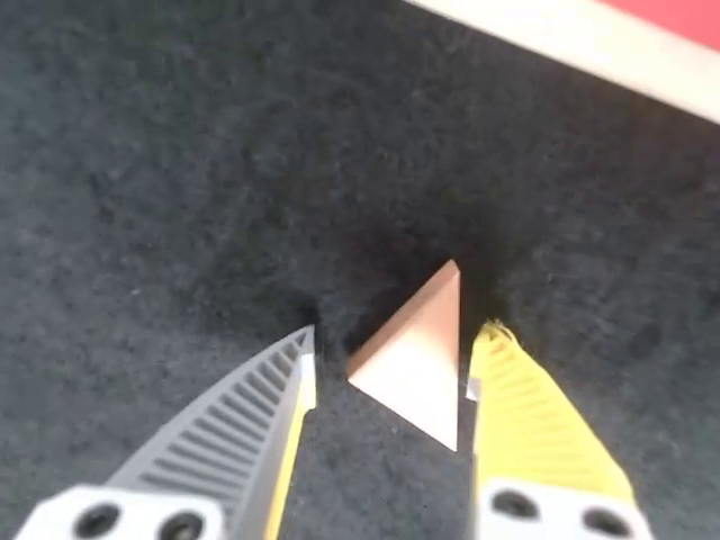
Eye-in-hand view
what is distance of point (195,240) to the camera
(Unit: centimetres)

10.7 centimetres, roughly.

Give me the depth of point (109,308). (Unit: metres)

It's roughly 0.114 metres from the lens.

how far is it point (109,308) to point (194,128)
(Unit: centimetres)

Somewhere around 4.6 centimetres.

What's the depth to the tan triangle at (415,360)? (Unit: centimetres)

That's 11.4 centimetres.

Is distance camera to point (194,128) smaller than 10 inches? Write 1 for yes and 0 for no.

1

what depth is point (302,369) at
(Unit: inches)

Roughly 4.4 inches from the viewpoint.

